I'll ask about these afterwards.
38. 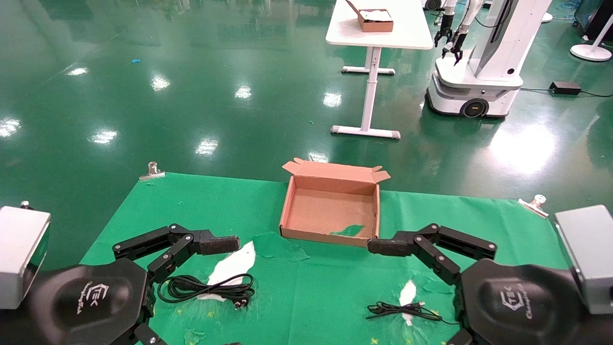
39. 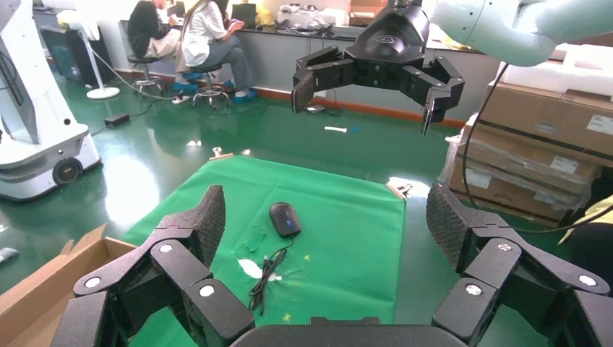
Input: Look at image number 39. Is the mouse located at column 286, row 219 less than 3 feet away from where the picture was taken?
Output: Yes.
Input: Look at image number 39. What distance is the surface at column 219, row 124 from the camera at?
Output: 8.7 feet.
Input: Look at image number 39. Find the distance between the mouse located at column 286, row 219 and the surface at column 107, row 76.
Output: 12.1 feet.
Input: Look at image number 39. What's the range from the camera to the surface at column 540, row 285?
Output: 0.3 feet.
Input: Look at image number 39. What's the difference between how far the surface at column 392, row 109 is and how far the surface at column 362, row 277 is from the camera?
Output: 7.7 feet.
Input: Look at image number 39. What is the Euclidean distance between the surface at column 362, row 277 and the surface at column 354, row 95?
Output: 8.6 feet.
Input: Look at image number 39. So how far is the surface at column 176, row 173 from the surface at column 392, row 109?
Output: 6.5 feet.
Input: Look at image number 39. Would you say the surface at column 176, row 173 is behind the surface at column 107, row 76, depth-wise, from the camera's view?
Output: No.
